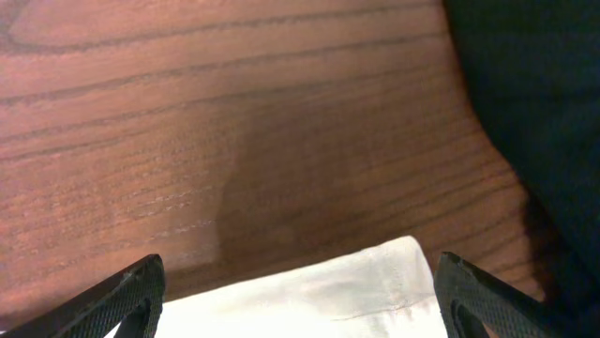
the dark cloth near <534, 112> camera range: 11 cm
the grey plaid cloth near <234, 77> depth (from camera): grey plaid cloth not found
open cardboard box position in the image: not found
